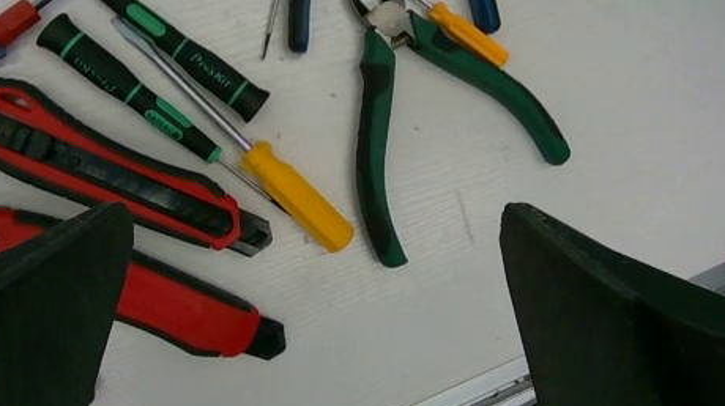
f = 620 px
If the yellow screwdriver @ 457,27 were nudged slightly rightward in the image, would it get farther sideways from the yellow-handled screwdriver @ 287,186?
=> Yes.
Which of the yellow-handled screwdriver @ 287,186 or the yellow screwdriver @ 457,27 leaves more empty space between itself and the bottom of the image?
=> The yellow screwdriver.
